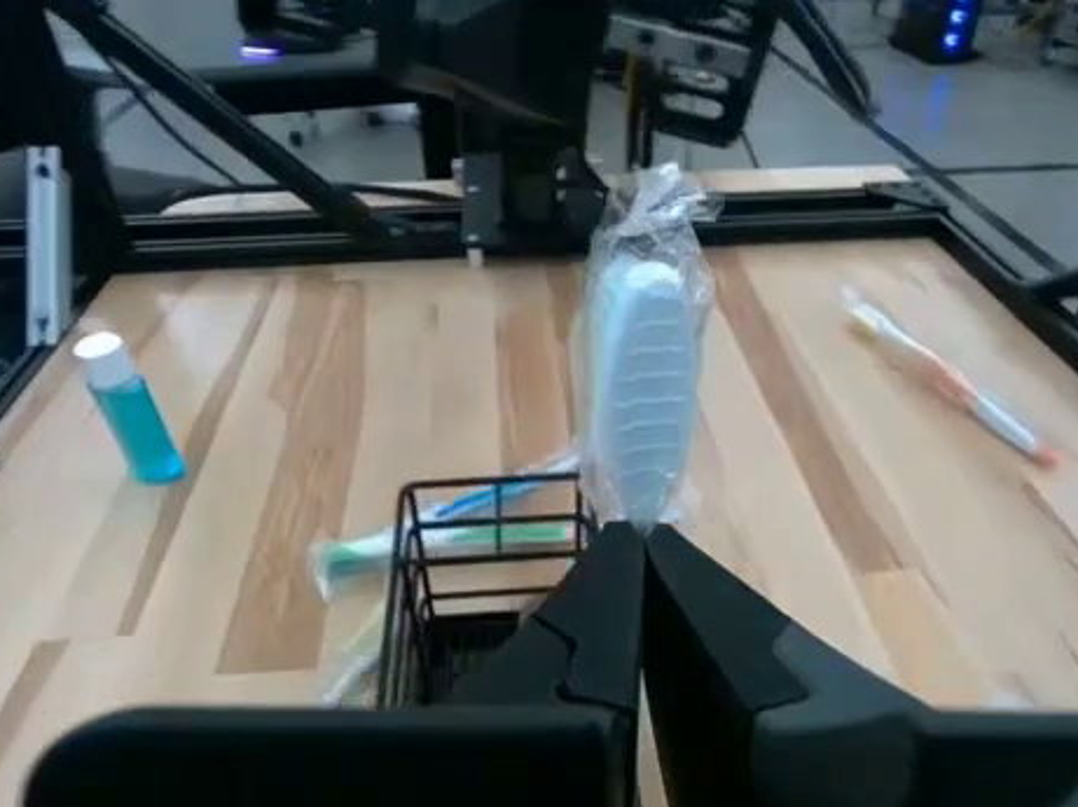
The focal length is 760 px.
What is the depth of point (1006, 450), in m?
0.462
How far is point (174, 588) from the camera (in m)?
0.379
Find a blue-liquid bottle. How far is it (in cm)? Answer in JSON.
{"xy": [115, 384], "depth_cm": 39.6}
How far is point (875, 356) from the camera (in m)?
0.543
